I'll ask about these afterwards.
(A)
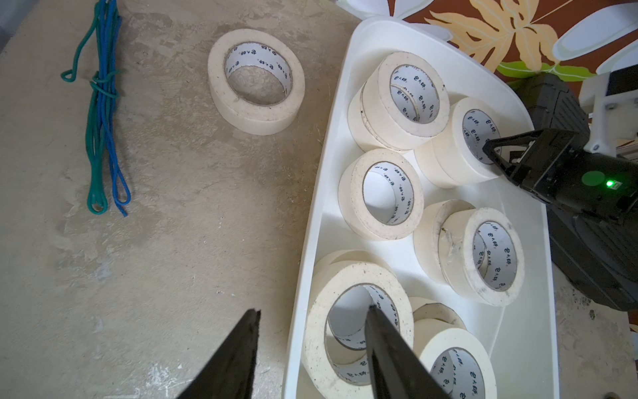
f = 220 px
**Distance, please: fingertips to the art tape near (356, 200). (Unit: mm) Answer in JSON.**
{"result_mm": 189}

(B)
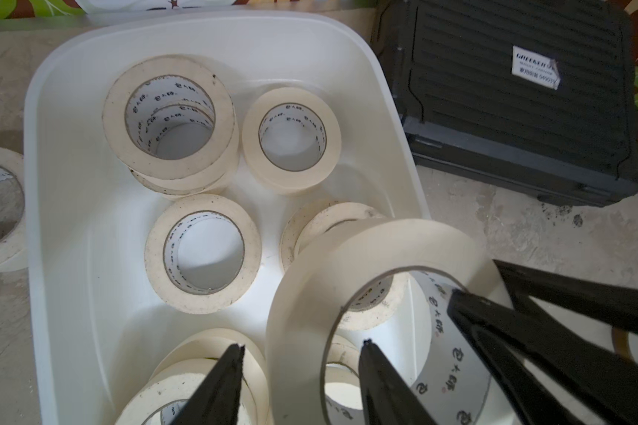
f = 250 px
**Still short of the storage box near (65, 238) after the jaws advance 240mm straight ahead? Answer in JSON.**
{"result": false}

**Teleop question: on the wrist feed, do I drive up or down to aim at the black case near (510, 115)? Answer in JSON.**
{"result": "up"}

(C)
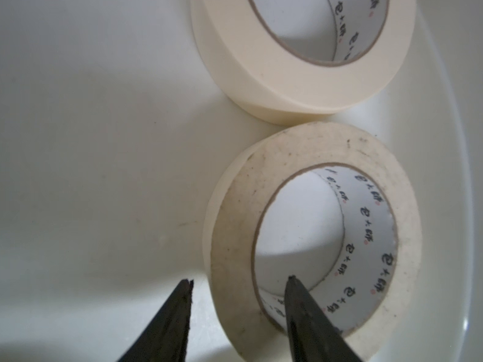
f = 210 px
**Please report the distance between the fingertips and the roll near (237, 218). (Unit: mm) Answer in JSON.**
{"result_mm": 35}

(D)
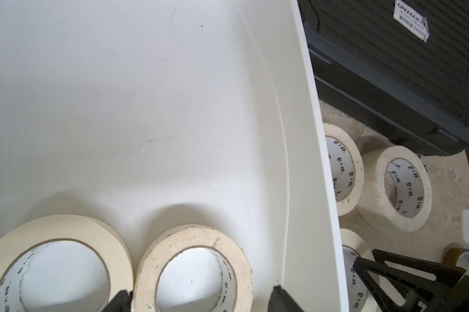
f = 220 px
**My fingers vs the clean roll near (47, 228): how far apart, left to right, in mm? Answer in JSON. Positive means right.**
{"right_mm": -128}

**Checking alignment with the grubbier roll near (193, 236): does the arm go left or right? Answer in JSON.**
{"result": "left"}

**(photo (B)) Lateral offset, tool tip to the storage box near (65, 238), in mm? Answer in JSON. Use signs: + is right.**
{"right_mm": -201}

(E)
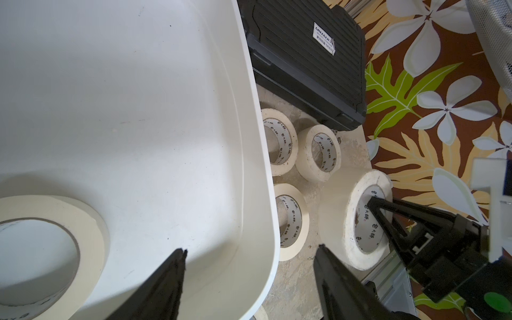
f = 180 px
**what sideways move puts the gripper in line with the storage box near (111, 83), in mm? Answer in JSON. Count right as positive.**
{"right_mm": -186}

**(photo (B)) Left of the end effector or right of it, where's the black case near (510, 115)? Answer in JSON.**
{"result": "right"}

